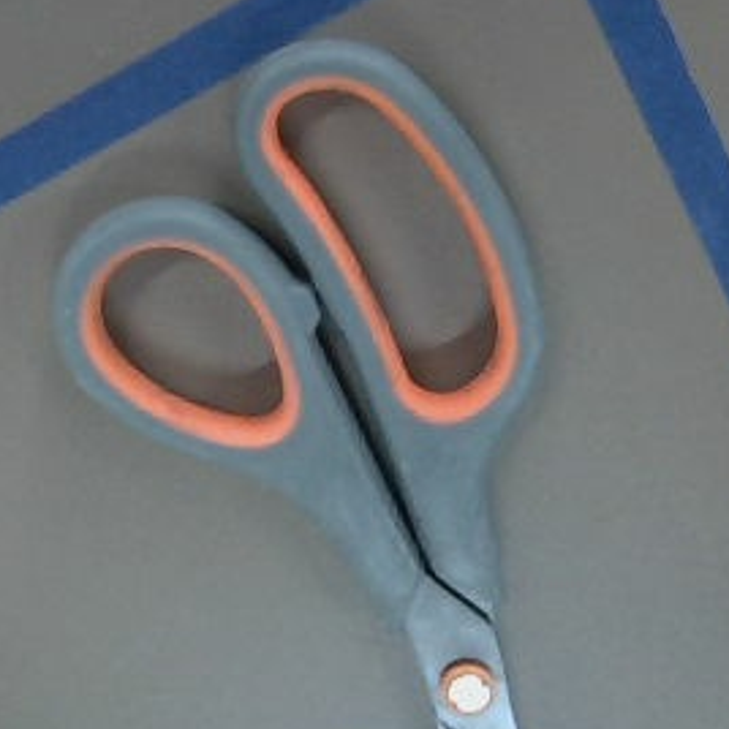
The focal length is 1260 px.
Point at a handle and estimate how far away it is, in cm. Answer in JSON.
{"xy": [442, 436], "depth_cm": 21.7}
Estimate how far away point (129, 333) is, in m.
0.225
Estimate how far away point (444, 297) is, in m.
0.221
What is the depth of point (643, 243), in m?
0.216
